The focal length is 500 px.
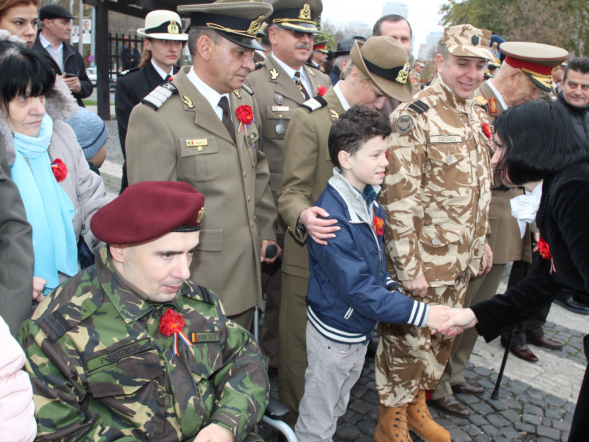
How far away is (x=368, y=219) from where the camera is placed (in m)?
2.53

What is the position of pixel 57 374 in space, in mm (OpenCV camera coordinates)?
(-757, 490, 1630)

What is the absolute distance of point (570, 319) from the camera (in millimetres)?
5086

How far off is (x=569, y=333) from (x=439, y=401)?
2.13 m

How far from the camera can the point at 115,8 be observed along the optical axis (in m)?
12.4

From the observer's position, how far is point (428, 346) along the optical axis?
2.86 m

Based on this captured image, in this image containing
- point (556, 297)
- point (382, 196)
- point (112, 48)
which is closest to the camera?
point (382, 196)

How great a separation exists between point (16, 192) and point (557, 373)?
13.2 feet

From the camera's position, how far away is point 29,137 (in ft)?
7.31

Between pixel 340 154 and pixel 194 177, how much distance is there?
0.74 m

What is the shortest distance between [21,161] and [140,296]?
933mm

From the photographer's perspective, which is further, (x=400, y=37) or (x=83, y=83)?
(x=83, y=83)

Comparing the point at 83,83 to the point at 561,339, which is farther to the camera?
the point at 83,83

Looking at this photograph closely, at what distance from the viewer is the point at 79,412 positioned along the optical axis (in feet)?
5.42

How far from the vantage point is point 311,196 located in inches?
116

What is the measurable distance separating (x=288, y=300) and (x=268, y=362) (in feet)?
2.97

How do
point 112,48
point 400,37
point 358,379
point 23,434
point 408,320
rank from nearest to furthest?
point 23,434 → point 408,320 → point 358,379 → point 400,37 → point 112,48

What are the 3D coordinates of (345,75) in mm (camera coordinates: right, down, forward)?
(333, -941, 3254)

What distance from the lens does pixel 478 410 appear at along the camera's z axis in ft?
11.2

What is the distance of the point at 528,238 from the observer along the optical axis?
3.81 m

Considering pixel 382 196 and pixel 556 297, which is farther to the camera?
pixel 556 297

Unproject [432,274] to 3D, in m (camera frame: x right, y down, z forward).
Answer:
(0.80, 0.31, 2.88)

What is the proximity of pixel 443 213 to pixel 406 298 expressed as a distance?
2.43 feet
